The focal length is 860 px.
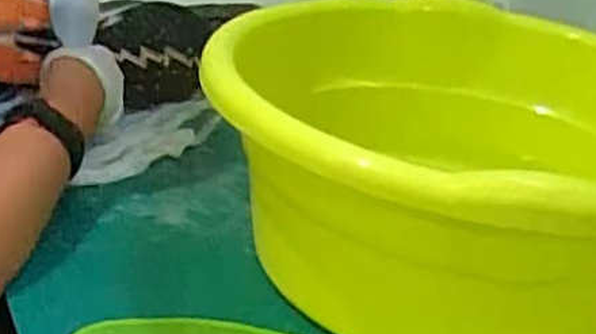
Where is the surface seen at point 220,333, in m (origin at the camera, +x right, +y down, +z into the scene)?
(-0.053, 0.114, 0.579)

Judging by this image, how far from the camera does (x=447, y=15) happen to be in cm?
75.3

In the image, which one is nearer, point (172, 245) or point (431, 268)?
point (431, 268)

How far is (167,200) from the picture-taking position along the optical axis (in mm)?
745

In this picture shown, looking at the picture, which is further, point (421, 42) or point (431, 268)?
point (421, 42)

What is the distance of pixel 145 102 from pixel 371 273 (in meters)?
0.44

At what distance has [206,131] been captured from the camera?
83.2cm

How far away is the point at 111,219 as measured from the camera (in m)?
0.70

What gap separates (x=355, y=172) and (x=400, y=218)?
0.04m

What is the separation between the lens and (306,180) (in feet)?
1.70

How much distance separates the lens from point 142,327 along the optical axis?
1.883 ft

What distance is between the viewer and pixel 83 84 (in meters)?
0.77

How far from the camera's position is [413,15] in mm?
757

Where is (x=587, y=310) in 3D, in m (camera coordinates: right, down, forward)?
(0.180, 0.090, 0.541)

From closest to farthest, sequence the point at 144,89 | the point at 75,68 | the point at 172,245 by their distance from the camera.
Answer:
the point at 172,245, the point at 75,68, the point at 144,89

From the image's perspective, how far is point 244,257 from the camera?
0.69m

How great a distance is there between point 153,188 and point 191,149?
0.07 metres

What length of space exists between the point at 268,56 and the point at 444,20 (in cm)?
17.2

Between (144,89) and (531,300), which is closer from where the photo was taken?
(531,300)

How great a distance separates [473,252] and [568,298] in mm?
76

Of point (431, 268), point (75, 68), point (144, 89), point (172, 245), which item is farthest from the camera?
point (144, 89)

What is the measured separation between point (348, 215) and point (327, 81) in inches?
9.88

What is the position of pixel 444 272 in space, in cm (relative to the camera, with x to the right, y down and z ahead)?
(8.8, 6.3, 51.5)
